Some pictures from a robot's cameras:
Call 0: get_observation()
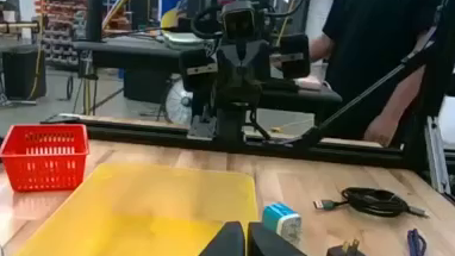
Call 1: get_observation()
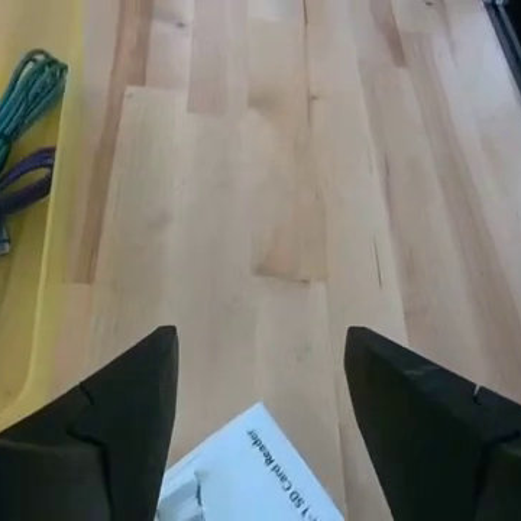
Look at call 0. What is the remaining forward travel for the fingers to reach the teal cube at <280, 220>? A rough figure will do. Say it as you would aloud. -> thirty centimetres
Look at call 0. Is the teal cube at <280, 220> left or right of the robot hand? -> right
